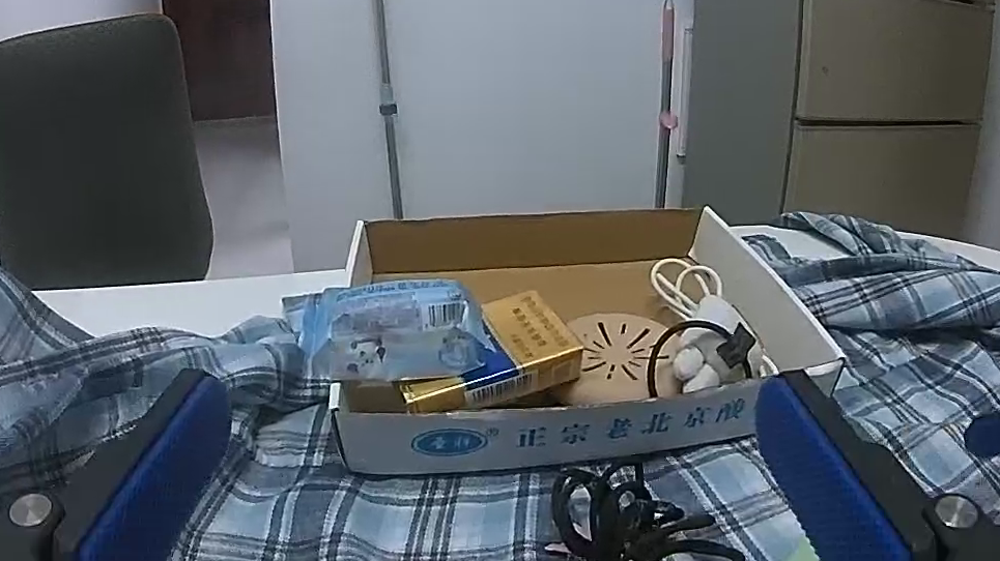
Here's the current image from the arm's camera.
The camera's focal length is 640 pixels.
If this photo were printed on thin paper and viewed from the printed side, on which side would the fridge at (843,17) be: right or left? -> right
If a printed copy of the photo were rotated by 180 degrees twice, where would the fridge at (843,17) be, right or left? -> right
